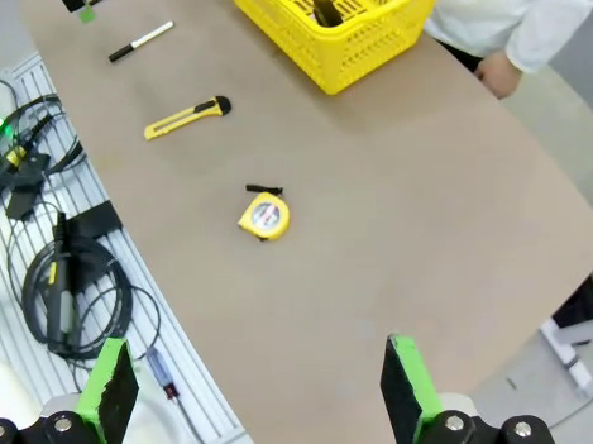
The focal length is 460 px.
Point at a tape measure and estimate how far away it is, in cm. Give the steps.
Pixel: (267, 216)
Endpoints: (261, 239), (267, 188)
Span in pixels = √((267 - 261)² + (239 - 188)²) = 51 px
Real span ≈ 7.3 cm
Distance from the camera = focal length · real span / span in pixels = 460 · 7.3 / 51 = 65.8 cm
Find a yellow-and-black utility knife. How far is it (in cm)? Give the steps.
Pixel: (216, 108)
Endpoints: (145, 130), (230, 102)
Span in pixels = √((230 - 145)² + (130 - 102)²) = 89 px
Real span ≈ 14.3 cm
Distance from the camera = focal length · real span / span in pixels = 460 · 14.3 / 89 = 73.9 cm
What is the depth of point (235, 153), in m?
0.682
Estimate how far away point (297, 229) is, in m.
0.627
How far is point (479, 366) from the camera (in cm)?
52.5
